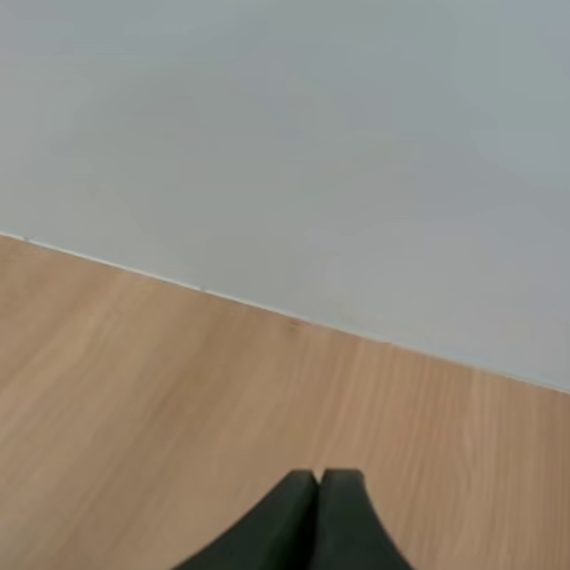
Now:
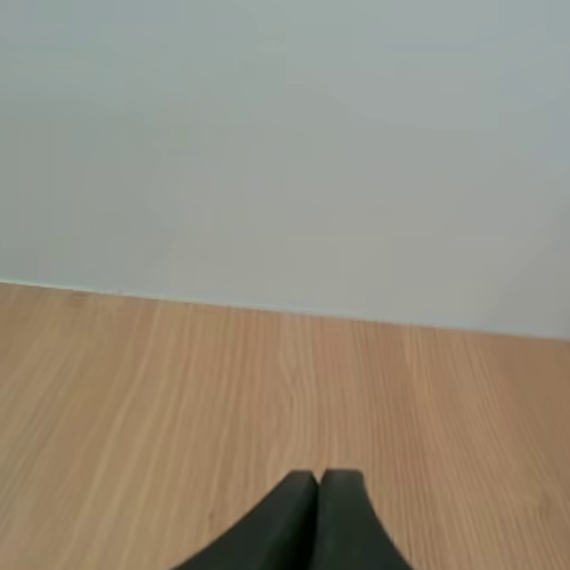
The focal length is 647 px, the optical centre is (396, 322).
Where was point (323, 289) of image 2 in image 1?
[518, 355]
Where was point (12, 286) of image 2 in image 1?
[240, 305]
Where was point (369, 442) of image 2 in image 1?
[537, 545]
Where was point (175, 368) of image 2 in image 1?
[369, 422]
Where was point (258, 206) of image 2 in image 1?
[470, 275]
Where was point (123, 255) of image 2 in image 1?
[338, 295]
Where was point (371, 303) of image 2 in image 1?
[564, 375]
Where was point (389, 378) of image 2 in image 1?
[568, 467]
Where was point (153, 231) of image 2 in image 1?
[368, 281]
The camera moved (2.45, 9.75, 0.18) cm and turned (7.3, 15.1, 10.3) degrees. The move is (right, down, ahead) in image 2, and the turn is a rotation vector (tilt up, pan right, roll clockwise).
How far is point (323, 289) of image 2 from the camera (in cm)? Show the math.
Same point in image 1: (518, 355)
Lens distortion: small
With the camera's turn undone = (518, 355) rotated by (-7.3, -15.1, -10.3) degrees = (358, 430)
Parallax in y = 430 − 289 = 141 px
Pixels from centre = 430 − 322 = 108 px
Depth = (focal length × move down − pixels from centre × move ahead) / parallax = (647 × 9.75 − 108 × 0.18) / 141 = (6308.25 − 19.44) / 141 = 6288.81 / 141 = 44.6 cm
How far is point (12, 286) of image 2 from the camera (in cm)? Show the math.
Same point in image 1: (240, 305)
Lens distortion: small
With the camera's turn undone = (240, 305) rotated by (-7.3, -15.1, -10.3) degrees = (48, 439)
Parallax in y = 439 − 286 = 153 px
Pixels from centre = 439 − 322 = 117 px
Depth = (focal length × move down − pixels from centre × move ahead) / parallax = (647 × 9.75 − 117 × 0.18) / 153 = (6308.25 − 21.06) / 153 = 6287.19 / 153 = 41.1 cm
